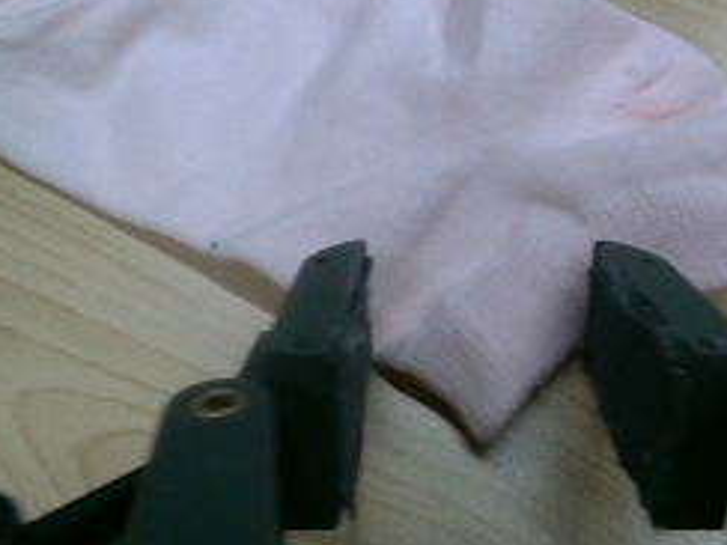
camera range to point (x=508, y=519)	0.097 meters
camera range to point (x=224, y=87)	0.131 meters
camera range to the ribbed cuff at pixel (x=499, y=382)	0.098 meters
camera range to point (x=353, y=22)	0.136 meters
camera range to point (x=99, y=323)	0.120 meters
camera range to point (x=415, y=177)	0.105 meters
